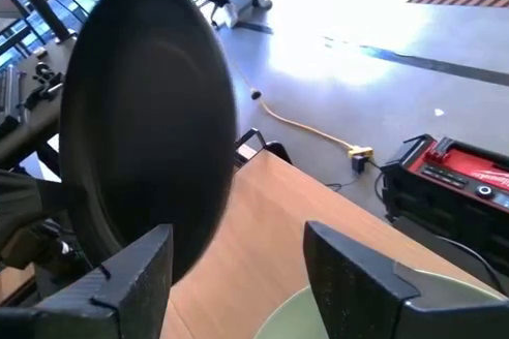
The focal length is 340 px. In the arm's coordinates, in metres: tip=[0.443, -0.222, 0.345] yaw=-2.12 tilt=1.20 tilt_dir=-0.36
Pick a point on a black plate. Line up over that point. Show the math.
Black plate: at (149, 127)
Going straight down, the gripper lands: below the picture
Error right in the picture ≈ -0.067 m
Error up in the picture ≈ 0.128 m
Picture right, in the arm's axes = (cos(yaw), sin(yaw)) = (cos(-2.12), sin(-2.12)) = (-0.522, -0.853)
Picture up, in the arm's axes = (-sin(yaw), cos(yaw)) = (0.853, -0.522)
Move = error right · picture right + error up · picture up = -0.067 · (-0.522, -0.853) + 0.128 · (0.853, -0.522) = (0.144, -0.010) m
Goal = tip + move = (0.443, -0.222) + (0.144, -0.010) = (0.587, -0.232) m
Distance to move = √(0.144² + (-0.010)²) = 0.144 m
Lined up before the move (within 0.02 m)? 0.144 ≥ 0.02, so no
